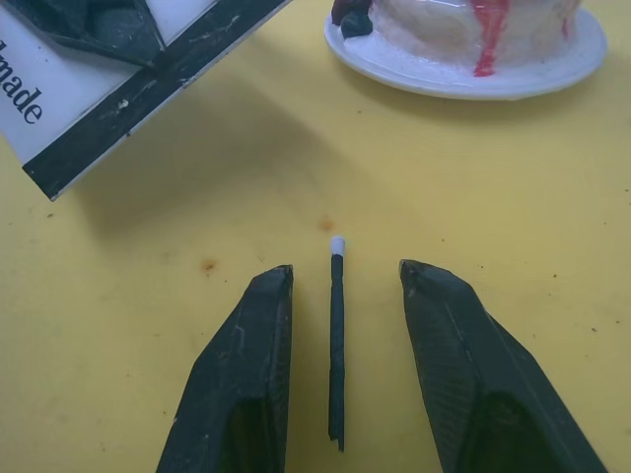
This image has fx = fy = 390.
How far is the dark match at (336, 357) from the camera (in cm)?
10.5
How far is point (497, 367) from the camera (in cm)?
6.2
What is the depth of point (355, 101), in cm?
16.8
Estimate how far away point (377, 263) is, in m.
0.111
